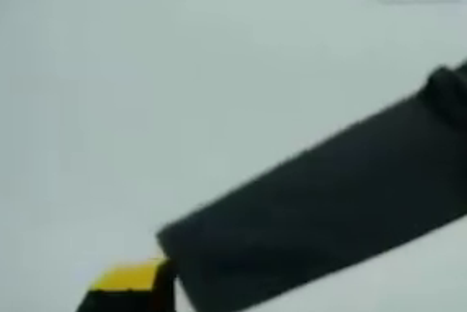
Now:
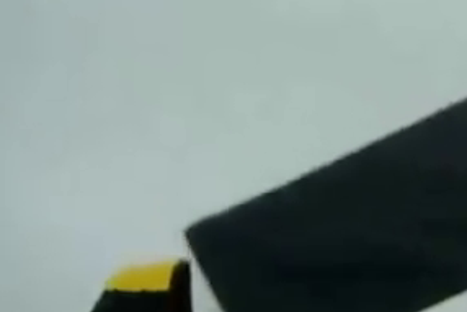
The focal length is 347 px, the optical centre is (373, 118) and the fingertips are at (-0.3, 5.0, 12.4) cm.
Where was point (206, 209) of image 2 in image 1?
[172, 220]
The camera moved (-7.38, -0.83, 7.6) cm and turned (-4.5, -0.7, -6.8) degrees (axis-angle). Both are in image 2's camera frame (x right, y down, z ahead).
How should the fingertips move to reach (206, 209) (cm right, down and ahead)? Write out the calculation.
Same point in image 1: (172, 220)
Lens distortion: too large to triangulate
Depth ≈ 17.0 cm
Right of the camera ≈ -9.1 cm
Down from the camera ≈ 5.0 cm
From the fingertips = (right, down, depth) − fingertips = (-9.1, 5.0, 17.0) − (-0.3, 5.0, 12.4) = (-8.8, 0.0, 4.6) cm
Would closing now pinch that exact spot? no
